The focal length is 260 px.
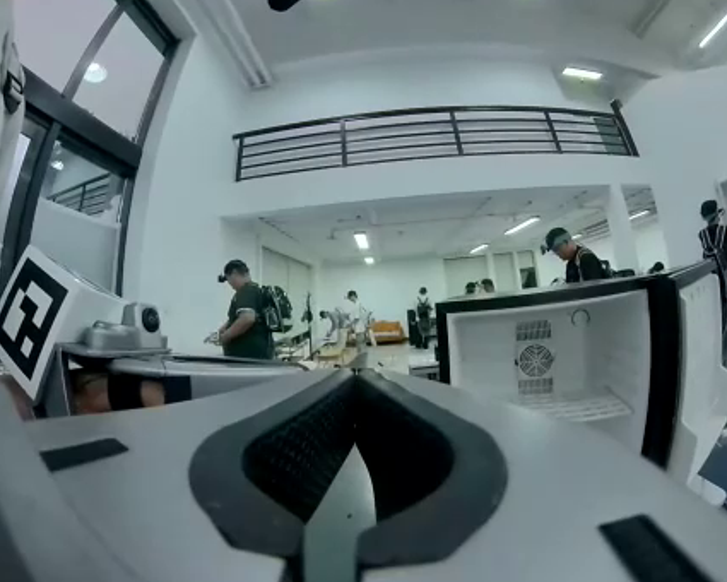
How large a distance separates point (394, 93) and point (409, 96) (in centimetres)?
22.3

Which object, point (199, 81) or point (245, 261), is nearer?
point (199, 81)

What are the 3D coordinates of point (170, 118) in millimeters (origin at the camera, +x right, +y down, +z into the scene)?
(-2012, -1694, 1909)

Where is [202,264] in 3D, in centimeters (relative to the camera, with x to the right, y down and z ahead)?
(-188.5, -26.2, 274.2)

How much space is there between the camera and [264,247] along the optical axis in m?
4.41

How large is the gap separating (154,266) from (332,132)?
2.66 meters

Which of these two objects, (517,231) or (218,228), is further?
(517,231)

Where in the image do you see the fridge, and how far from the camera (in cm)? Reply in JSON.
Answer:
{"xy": [575, 353], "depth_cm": 55.1}

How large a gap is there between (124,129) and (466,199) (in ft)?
13.72

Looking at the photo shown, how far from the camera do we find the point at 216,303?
9.907 feet

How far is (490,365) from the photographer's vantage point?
64.8cm

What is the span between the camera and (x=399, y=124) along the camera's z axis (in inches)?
116.08

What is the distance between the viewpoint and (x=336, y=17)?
2.23 metres

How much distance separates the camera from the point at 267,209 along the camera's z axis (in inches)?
118.77

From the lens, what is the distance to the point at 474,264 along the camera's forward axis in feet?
17.29

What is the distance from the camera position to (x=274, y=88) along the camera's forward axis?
3111 mm

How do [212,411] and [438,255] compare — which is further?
[438,255]

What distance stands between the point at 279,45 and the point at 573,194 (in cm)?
472.3
